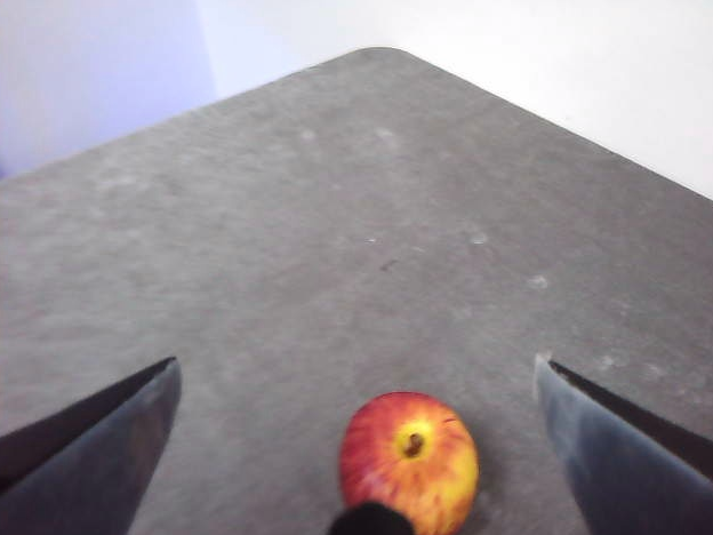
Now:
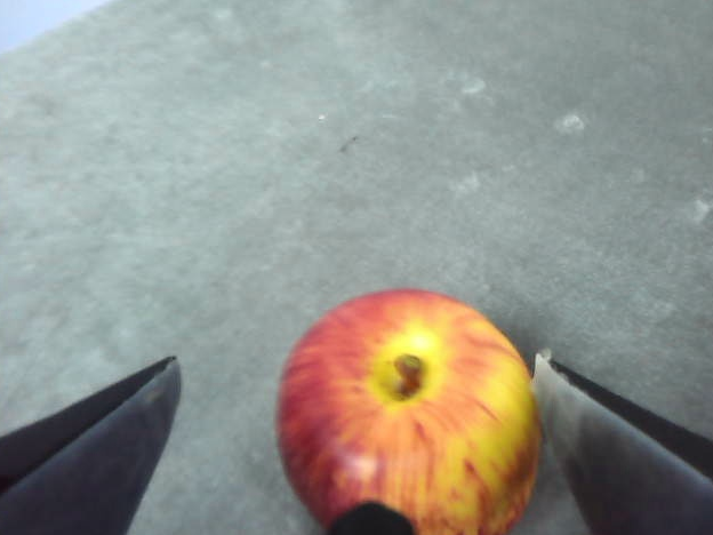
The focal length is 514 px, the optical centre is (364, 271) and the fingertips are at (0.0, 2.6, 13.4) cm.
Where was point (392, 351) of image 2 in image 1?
[409, 429]
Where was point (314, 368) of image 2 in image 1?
[366, 431]
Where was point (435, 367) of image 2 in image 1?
[430, 443]
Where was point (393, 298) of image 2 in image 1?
[413, 398]
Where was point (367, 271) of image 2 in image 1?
[389, 363]
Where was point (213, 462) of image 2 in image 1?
[280, 471]
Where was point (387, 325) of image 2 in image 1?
[408, 414]
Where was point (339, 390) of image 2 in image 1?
[378, 446]
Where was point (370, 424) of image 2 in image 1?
[392, 467]
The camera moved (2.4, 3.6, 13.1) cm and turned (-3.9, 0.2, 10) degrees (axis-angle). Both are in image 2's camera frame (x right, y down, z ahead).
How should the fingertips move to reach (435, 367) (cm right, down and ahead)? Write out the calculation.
In image 1: (430, 443)
Lens distortion: small
Corrected for the turn = (430, 443) rotated by (3.9, -0.2, -10) degrees = (452, 391)
Parallax in y = 391 − 367 = 24 px
Pixels from centre = 391 − 271 = 120 px
Depth = (focal length × move down − pixels from centre × move ahead) / parallax = (514 × 3.6 − 120 × 13.1) / 24 = (1850.4 − 1572) / 24 = 278.4 / 24 = 11.6 cm
Right of the camera = (x − centre x) × depth / focal length = (435 − 364) × 11.6 / 514 = 1.6 cm
Down from the camera = (y − centre y) × depth / focal length = (367 − 271) × 11.6 / 514 = 2.2 cm
Offset = (right, down, depth) − fingertips = (1.6, 2.2, 11.6) − (0.0, 2.6, 13.4) = (1.6, -0.4, -1.8) cm
Between the fingers? maybe
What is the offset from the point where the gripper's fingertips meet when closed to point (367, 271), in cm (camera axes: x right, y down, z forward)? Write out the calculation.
In image 1: (389, 363)
Lens distortion: small
Corrected for the turn = (389, 363) rotated by (3.9, -0.2, -10) degrees = (399, 322)
Parallax in y = 322 − 271 = 51 px
Pixels from centre = 322 − 271 = 51 px
Depth = (focal length × move down − pixels from centre × move ahead) / parallax = (514 × 3.6 − 51 × 13.1) / 51 = (1850.4 − 668.1) / 51 = 1182.3 / 51 = 23.2 cm
Right of the camera = (x − centre x) × depth / focal length = (367 − 364) × 23.2 / 514 = 0.1 cm
Down from the camera = (y − centre y) × depth / focal length = (271 − 271) × 23.2 / 514 = 0.0 cm
Offset = (right, down, depth) − fingertips = (0.1, 0.0, 23.2) − (0.0, 2.6, 13.4) = (0.1, -2.6, 9.8) cm
Between the fingers? no
